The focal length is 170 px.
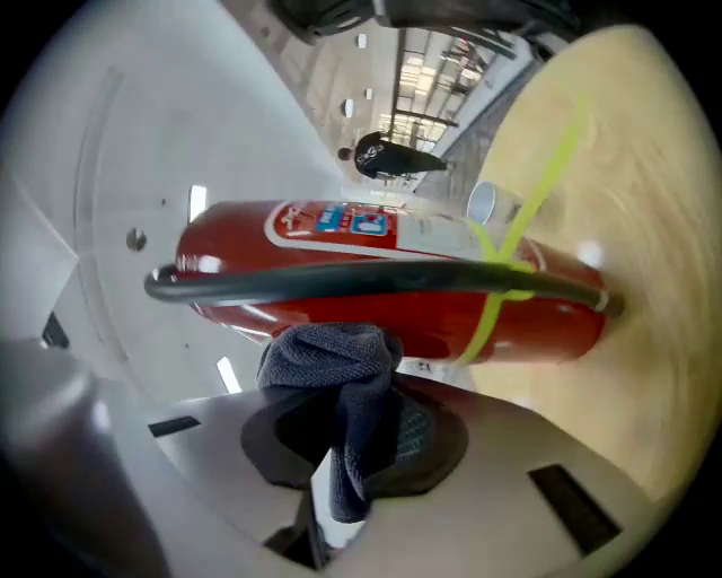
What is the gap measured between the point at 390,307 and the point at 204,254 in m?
0.14

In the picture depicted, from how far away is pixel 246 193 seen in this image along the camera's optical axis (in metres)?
3.03

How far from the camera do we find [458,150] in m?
1.68

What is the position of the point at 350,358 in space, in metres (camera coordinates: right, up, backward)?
(-0.004, -0.038, -0.087)

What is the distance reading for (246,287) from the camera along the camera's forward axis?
7.8cm

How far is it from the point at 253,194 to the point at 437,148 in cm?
380.7

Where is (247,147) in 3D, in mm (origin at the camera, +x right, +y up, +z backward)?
(-2231, 2818, -2480)

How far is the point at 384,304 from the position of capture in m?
0.10

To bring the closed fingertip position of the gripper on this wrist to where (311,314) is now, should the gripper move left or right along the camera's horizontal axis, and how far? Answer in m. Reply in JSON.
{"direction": "left", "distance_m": 0.022}

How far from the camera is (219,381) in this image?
2064mm

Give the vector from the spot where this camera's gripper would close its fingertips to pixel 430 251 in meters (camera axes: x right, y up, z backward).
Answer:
(0.054, 0.077, 0.002)

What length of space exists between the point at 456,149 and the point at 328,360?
2820mm

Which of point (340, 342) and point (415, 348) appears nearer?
point (340, 342)

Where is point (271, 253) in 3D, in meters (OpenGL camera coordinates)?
(-0.057, 0.022, -0.102)

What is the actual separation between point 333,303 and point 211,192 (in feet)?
11.99

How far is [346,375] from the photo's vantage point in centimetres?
8.3

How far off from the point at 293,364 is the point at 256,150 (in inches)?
173.35

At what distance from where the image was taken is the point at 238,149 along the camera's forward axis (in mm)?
2316

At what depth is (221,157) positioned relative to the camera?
205.5 centimetres

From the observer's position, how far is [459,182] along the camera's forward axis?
5.643 feet

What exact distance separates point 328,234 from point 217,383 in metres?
3.30

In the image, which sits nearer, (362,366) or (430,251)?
(362,366)

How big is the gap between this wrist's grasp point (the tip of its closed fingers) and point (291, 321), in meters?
0.05
